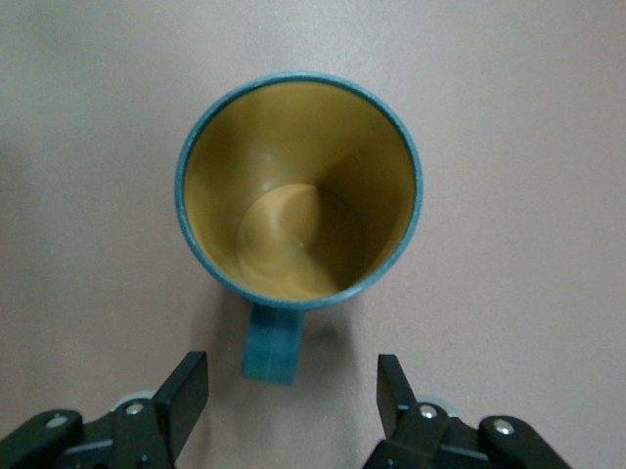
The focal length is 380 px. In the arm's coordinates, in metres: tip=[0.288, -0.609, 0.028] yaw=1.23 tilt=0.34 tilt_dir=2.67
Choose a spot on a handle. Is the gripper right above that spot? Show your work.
Handle: at (275, 331)
Where the gripper would land: (293, 374)
Offset right in the image: about -0.005 m
Offset up in the image: about 0.020 m
Image right, in the arm's axes = (cos(yaw), sin(yaw)) = (cos(1.23), sin(1.23)) = (0.334, 0.942)
Image up, in the arm's axes = (-sin(yaw), cos(yaw)) = (-0.942, 0.334)
Move = offset right * image right + offset up * image up = -0.005 * (0.334, 0.942) + 0.020 * (-0.942, 0.334) = (-0.021, 0.002) m
Goal = tip + move = (0.288, -0.609) + (-0.021, 0.002) = (0.267, -0.607) m
Length of the move = sqrt((-0.021)^2 + 0.002^2) = 0.021 m
Lined up (within 0.02 m)? 0.021 >= 0.02, so no
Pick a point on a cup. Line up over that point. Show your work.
Cup: at (298, 190)
Where the gripper would land: (293, 374)
Offset right in the image: about 0.003 m
Offset up in the image: about 0.102 m
Image right, in the arm's axes = (cos(yaw), sin(yaw)) = (cos(1.23), sin(1.23)) = (0.334, 0.942)
Image up, in the arm's axes = (-sin(yaw), cos(yaw)) = (-0.942, 0.334)
Move = offset right * image right + offset up * image up = 0.003 * (0.334, 0.942) + 0.102 * (-0.942, 0.334) = (-0.095, 0.037) m
Goal = tip + move = (0.288, -0.609) + (-0.095, 0.037) = (0.193, -0.572) m
Length of the move = sqrt((-0.095)^2 + 0.037^2) = 0.102 m
Lined up to begin with (within 0.02 m)? 0.102 >= 0.02, so no
